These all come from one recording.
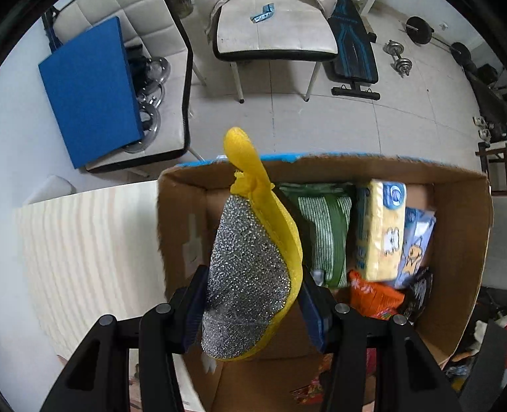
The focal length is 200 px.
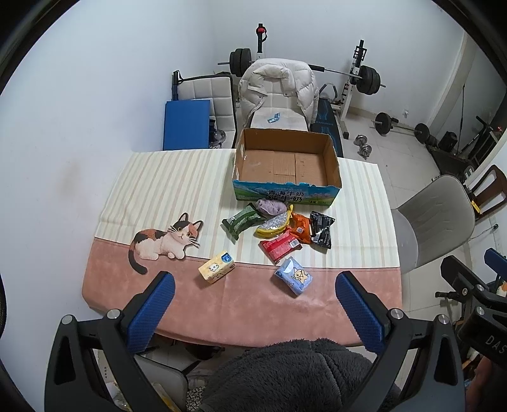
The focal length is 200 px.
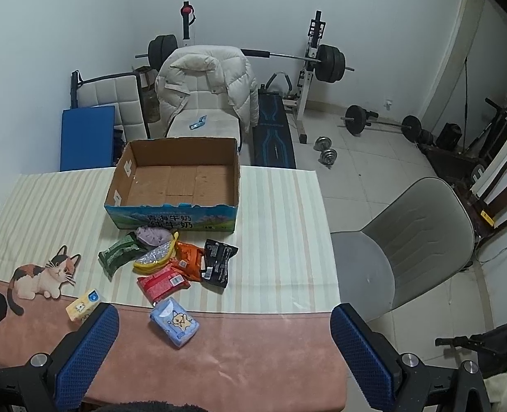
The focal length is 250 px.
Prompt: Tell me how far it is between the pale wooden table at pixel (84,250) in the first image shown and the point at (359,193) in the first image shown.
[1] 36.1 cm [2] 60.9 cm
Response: [1]

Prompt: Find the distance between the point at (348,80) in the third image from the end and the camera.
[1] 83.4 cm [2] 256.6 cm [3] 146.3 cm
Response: [1]

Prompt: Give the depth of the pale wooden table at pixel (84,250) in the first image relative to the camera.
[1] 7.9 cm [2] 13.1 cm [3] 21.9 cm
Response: [3]

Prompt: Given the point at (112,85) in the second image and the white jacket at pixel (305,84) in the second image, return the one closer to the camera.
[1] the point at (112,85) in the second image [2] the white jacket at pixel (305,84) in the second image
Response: [1]

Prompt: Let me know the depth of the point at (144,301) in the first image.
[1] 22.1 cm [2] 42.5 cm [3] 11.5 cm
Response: [1]

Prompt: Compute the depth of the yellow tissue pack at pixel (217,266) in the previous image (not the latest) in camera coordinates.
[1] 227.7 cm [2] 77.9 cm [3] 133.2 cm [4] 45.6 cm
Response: [4]

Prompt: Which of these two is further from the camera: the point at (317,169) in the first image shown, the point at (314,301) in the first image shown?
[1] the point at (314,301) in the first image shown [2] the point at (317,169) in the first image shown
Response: [2]

